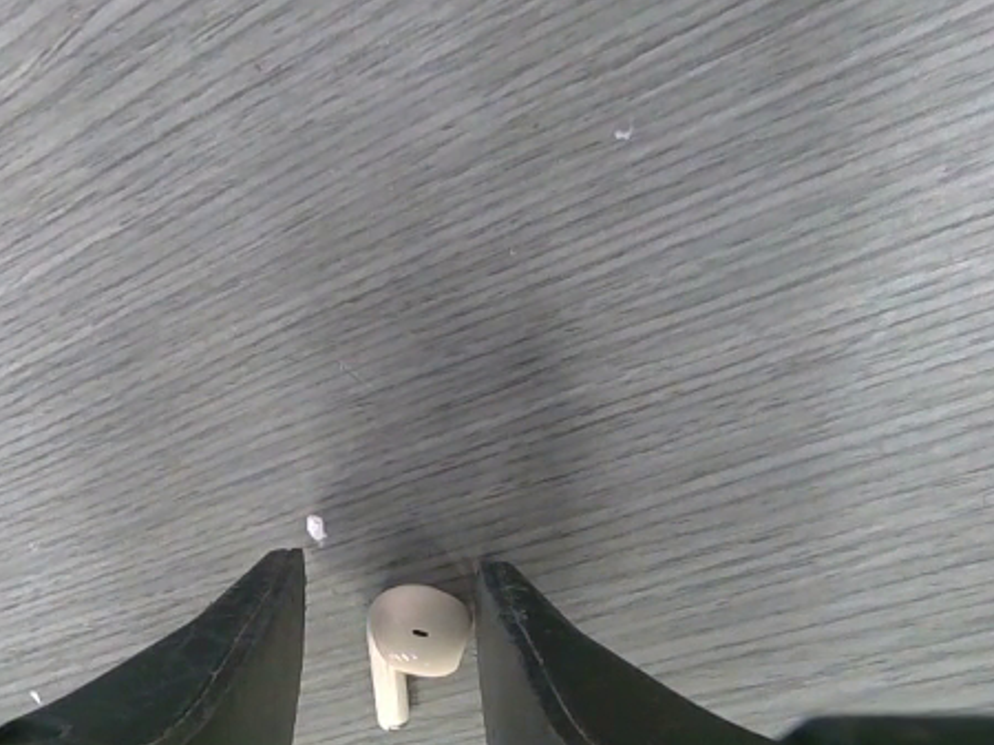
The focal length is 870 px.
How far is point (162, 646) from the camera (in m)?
0.102
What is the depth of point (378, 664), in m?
0.159
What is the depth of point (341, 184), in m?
0.137
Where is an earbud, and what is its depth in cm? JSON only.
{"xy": [418, 624], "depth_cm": 15.2}
